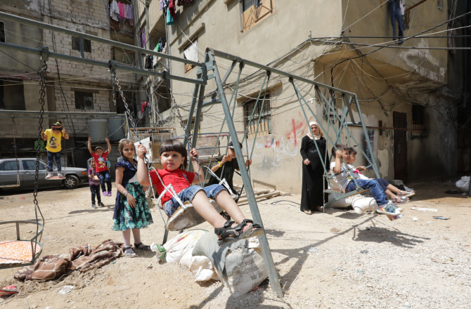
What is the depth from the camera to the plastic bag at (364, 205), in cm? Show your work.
Opposite edges: (352, 207), (376, 202)
True span parallel to the image plane ~ 36.0 cm
Span in the image = sqrt((376 - 352)**2 + (207 - 202)**2) = 25 px
Focal length ~ 250 px
Depth = focal length * true span / span in the image = 250 * 36.0 / 25 = 360.0 cm
